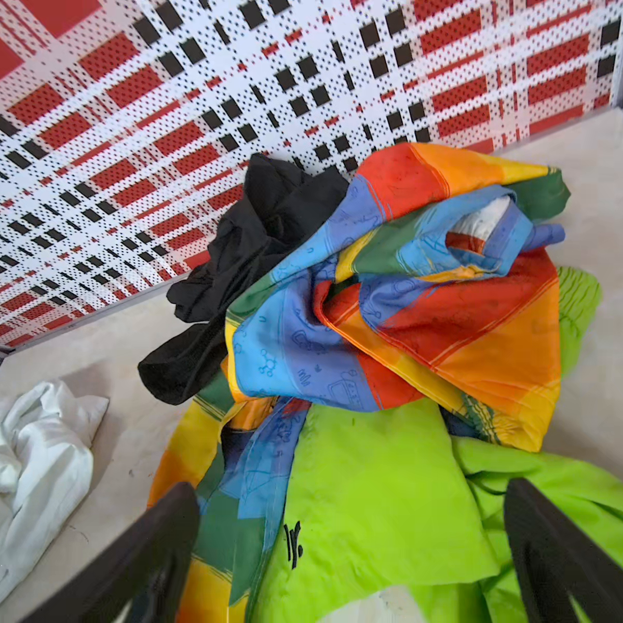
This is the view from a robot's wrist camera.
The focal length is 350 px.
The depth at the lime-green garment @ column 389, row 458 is 235 mm.
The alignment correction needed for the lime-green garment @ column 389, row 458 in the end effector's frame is 26 mm right and 105 mm down.
